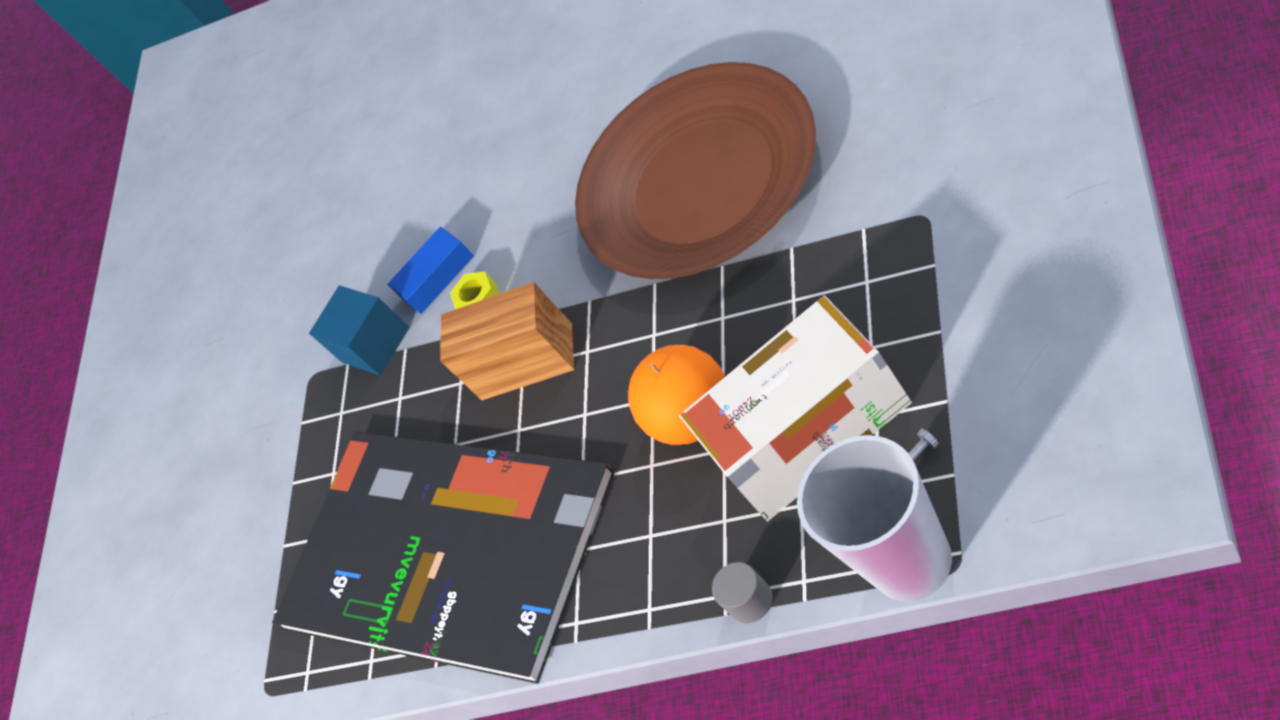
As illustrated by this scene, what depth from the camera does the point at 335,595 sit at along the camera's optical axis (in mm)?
1218

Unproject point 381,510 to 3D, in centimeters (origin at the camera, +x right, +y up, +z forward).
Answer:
(-18.7, -10.9, 124.0)

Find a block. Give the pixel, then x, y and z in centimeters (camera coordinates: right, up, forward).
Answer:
[507,341], at (-9.3, 1.3, 121.0)

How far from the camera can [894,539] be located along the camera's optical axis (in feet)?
3.126

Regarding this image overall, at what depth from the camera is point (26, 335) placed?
8.833 ft

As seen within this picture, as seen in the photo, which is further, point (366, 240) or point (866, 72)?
point (366, 240)

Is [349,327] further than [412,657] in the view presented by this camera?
Yes

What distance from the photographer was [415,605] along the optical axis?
118.2cm

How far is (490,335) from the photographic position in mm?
1216

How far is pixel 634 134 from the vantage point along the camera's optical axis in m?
1.320

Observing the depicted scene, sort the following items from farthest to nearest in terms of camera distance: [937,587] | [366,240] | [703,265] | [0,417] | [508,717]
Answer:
[0,417] > [508,717] > [366,240] > [703,265] > [937,587]

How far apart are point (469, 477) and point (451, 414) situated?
0.073 metres

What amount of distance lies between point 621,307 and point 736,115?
0.570ft

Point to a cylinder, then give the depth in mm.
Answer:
(742, 592), 1056 mm

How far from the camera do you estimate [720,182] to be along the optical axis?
4.162 ft

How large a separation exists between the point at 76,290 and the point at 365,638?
5.533 ft

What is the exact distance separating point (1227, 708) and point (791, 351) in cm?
75.6

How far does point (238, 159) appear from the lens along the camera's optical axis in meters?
1.548

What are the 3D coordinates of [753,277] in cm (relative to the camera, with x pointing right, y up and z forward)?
(8.0, 5.8, 121.4)
